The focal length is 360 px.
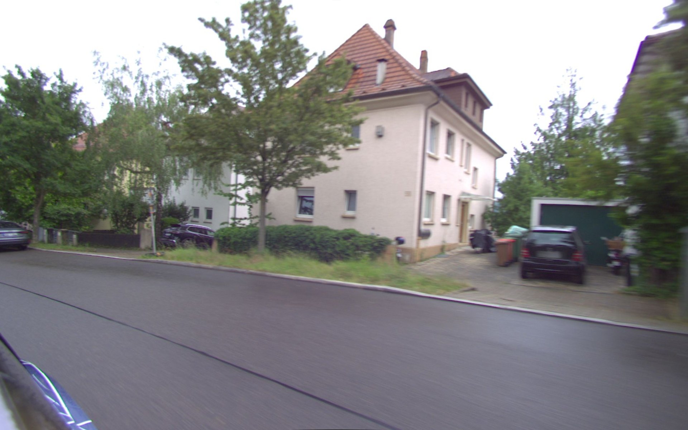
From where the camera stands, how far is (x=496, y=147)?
2307 cm

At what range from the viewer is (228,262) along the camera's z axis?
439 inches

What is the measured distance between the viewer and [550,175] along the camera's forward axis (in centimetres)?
2945

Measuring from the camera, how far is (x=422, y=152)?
558 inches

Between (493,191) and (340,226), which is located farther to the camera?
(493,191)

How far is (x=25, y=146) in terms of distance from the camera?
17.4 meters

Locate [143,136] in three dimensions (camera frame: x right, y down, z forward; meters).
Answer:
(-9.55, -3.69, 17.49)

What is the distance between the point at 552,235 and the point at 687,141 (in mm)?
3564

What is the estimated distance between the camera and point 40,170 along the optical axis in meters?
18.6

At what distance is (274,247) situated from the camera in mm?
15299

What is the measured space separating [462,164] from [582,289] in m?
10.0

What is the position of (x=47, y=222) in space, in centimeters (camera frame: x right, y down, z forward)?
(-2058, 62, 2527)

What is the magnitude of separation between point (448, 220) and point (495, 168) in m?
9.69

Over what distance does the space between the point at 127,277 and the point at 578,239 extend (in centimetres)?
1230

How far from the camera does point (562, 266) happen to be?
9.97 m

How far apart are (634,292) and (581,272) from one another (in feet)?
4.26

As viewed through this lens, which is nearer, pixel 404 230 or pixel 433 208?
pixel 404 230

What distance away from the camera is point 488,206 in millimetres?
23181

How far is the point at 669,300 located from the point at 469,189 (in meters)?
12.4

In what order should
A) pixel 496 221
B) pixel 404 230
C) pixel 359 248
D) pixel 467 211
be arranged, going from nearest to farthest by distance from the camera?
pixel 359 248
pixel 404 230
pixel 467 211
pixel 496 221

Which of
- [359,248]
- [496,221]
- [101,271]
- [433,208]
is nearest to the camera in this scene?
[101,271]

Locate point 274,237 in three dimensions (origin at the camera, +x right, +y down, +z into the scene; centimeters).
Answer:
(-274, 97, 1520)

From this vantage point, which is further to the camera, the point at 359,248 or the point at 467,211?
the point at 467,211
